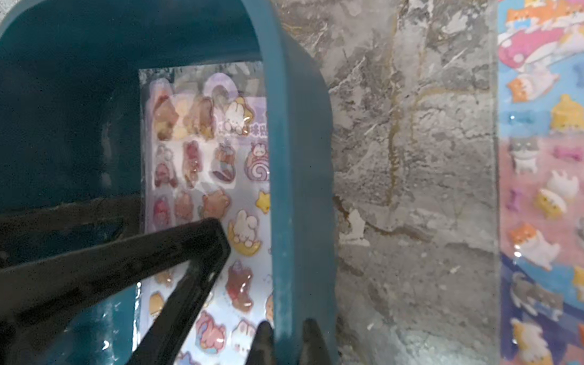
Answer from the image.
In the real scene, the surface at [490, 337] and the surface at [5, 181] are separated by 20.4 centimetres, point to point.
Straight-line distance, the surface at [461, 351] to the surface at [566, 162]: 6.7 centimetres.
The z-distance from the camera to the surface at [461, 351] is 12.9 centimetres.
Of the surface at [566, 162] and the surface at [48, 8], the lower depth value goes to the surface at [566, 162].
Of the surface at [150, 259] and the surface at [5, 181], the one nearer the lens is the surface at [150, 259].
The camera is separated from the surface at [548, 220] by 11.5 centimetres.
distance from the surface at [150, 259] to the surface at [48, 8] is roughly 10.4 centimetres
